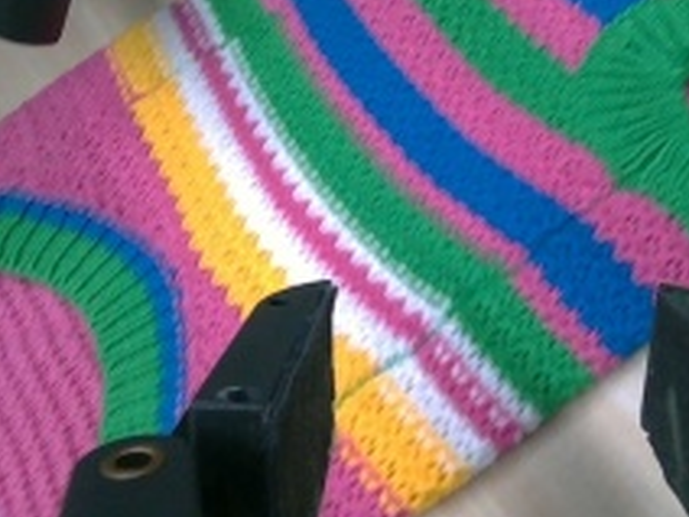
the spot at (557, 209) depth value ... 15.1 cm
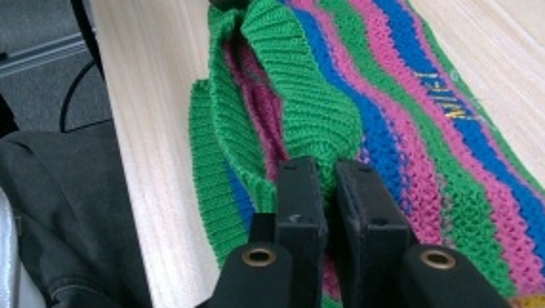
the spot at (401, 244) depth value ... 7.2 cm
